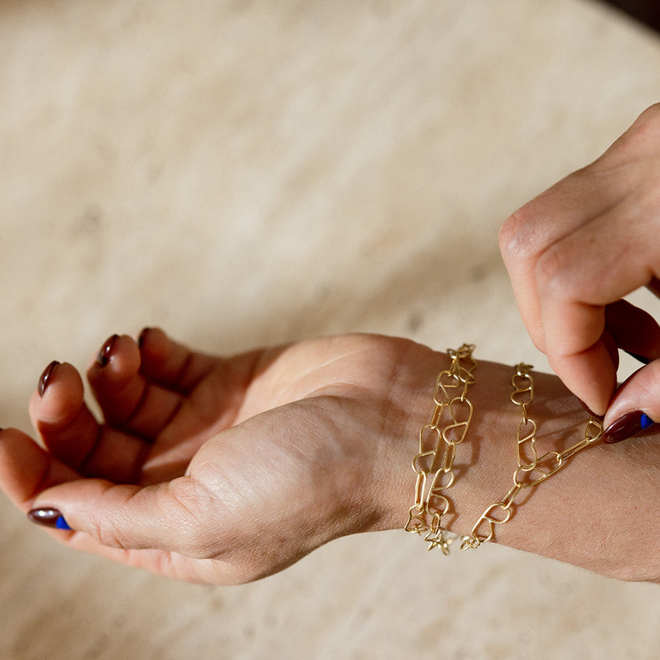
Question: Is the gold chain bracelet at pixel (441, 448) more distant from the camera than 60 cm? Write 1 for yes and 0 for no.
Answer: 0

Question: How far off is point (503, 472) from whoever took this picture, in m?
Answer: 0.295 m

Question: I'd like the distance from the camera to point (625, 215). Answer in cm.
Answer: 23.4 cm

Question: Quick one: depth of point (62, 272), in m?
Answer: 0.390 m

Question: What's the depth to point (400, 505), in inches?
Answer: 11.5 in

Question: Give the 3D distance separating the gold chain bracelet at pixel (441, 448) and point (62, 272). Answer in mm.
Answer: 183 mm

